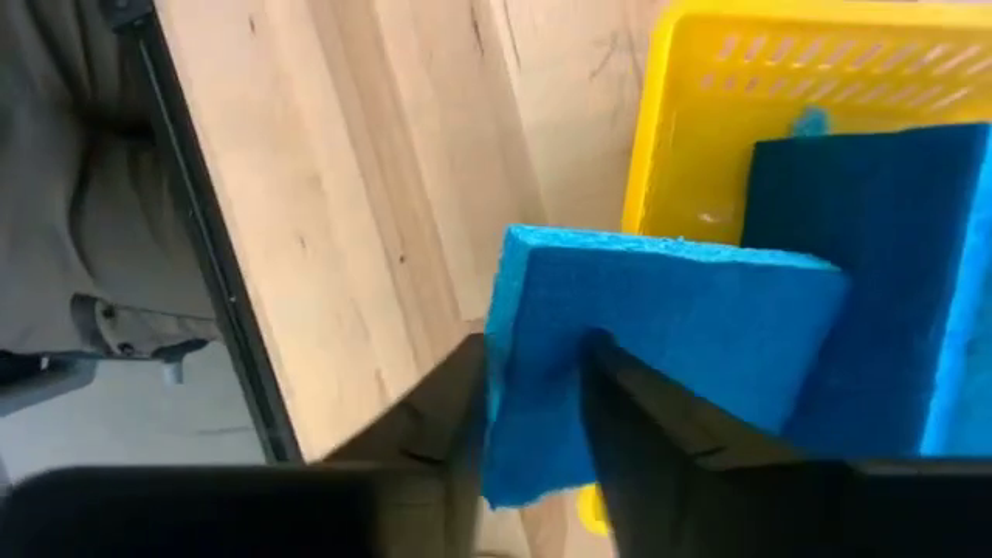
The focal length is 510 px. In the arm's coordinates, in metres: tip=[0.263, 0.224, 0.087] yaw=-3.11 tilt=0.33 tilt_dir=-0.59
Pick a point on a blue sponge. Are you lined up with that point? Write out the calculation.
Blue sponge: at (721, 310)
Spot straight below the gripper: (543, 360)
Gap right in the picture ≈ 0.037 m
Gap up in the picture ≈ 0.010 m
Picture right, in the arm's axes = (cos(yaw), sin(yaw)) = (cos(-3.11), sin(-3.11)) = (-1.000, -0.032)
Picture up, in the arm's axes = (-sin(yaw), cos(yaw)) = (0.032, -1.000)
Move = gap right × picture right + gap up × picture up = 0.037 × (-1.000, -0.032) + 0.010 × (0.032, -1.000) = (-0.037, -0.011) m
Target = tip + move = (0.263, 0.224) + (-0.037, -0.011) = (0.226, 0.213) m
Distance to move = √((-0.037)² + (-0.011)²) = 0.039 m
Lined up (within 0.02 m)? 0.039 ≥ 0.02, so no
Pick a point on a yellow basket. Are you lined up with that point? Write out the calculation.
Yellow basket: at (760, 59)
Spot straight below the gripper: (543, 360)
Gap right in the picture ≈ 0.051 m
Gap up in the picture ≈ 0.073 m
Picture right, in the arm's axes = (cos(yaw), sin(yaw)) = (cos(-3.11), sin(-3.11)) = (-1.000, -0.032)
Picture up, in the arm's axes = (-sin(yaw), cos(yaw)) = (0.032, -1.000)
Move = gap right × picture right + gap up × picture up = 0.051 × (-1.000, -0.032) + 0.073 × (0.032, -1.000) = (-0.049, -0.075) m
Target = tip + move = (0.263, 0.224) + (-0.049, -0.075) = (0.214, 0.149) m
Distance to move = √((-0.049)² + (-0.075)²) = 0.090 m
Lined up (within 0.02 m)? 0.090 ≥ 0.02, so no
